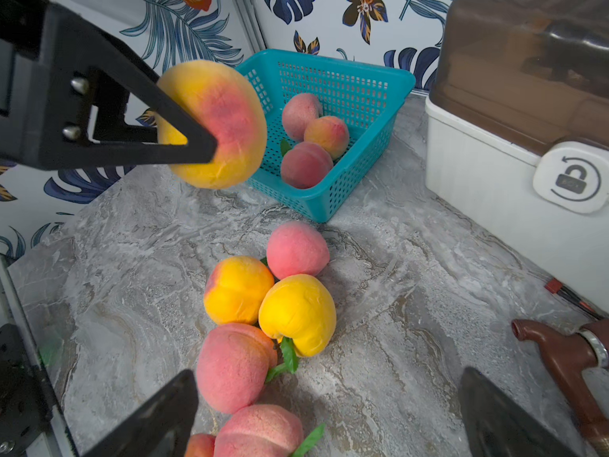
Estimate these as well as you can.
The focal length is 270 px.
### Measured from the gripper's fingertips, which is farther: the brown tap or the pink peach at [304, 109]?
The pink peach.

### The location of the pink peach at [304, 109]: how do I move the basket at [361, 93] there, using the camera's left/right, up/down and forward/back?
9.9 cm left, 2.4 cm down, 0.6 cm forward.

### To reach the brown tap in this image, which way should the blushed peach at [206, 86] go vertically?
Down.

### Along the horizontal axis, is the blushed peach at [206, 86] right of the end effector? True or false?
False.

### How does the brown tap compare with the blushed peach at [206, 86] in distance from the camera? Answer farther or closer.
Farther.

